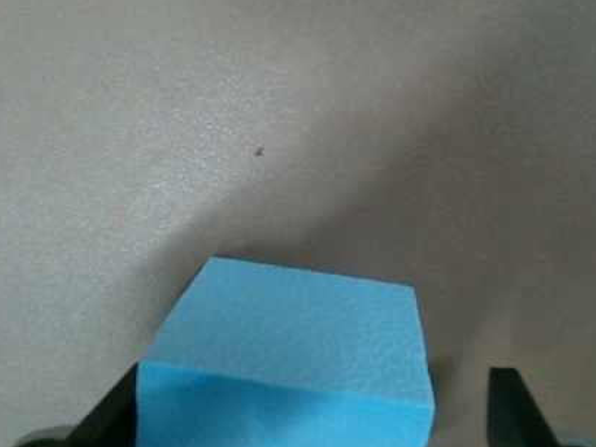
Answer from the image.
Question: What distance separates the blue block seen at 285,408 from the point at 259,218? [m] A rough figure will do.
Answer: That's roughly 0.06 metres.

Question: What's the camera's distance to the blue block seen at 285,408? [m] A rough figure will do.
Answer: The camera is 0.11 metres from the blue block seen at 285,408.

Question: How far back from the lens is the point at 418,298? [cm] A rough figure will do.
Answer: 16 centimetres from the camera.

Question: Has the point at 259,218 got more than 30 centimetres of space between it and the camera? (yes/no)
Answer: No

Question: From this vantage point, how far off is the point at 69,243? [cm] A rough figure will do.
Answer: Roughly 17 centimetres from the viewpoint.

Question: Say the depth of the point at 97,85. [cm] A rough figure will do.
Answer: I'd say 15 centimetres.

